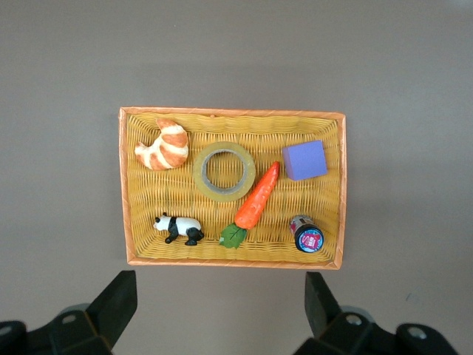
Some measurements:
To line the tape up with the gripper, the robot's other arm would have to move it in this image to the right.
The sideways direction that takes the gripper toward the basket located at (151,194) is left.
